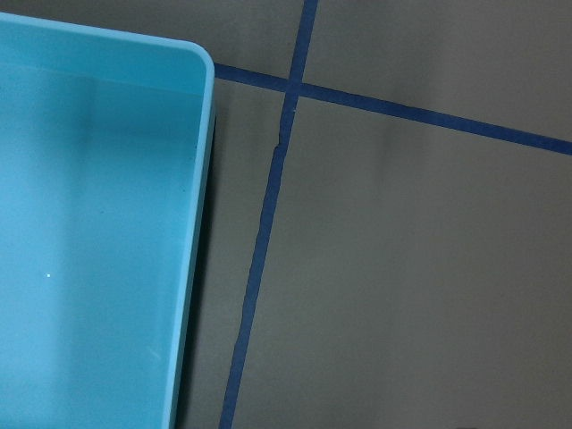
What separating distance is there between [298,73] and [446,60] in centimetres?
11.6

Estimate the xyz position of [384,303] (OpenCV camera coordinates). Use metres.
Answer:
(0.080, 0.074, 0.339)

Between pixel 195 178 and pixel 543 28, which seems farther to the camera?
pixel 543 28

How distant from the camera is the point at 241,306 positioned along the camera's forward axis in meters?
0.331

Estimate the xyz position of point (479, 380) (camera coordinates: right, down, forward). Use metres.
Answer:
(0.163, 0.142, 0.351)

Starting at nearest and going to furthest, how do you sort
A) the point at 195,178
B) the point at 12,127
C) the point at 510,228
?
the point at 195,178 < the point at 12,127 < the point at 510,228

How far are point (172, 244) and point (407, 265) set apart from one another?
188 millimetres

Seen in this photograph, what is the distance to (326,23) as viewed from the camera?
314mm

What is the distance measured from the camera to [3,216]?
1.023ft

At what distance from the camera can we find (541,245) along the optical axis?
1.123 ft

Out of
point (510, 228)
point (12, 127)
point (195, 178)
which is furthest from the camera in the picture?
point (510, 228)

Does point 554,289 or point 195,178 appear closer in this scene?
point 195,178

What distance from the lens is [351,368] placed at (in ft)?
1.123

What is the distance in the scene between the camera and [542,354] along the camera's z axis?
1.156 ft

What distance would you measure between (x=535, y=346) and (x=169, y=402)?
300 mm

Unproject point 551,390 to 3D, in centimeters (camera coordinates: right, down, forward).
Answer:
(22.9, 15.4, 35.6)

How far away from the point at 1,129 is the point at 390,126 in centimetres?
29.4

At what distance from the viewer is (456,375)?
0.349 m

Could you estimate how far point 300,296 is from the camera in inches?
13.13

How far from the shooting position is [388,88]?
1.055ft

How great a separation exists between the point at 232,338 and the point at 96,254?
0.125 meters

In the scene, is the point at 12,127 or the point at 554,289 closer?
the point at 12,127

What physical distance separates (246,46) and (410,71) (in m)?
0.128
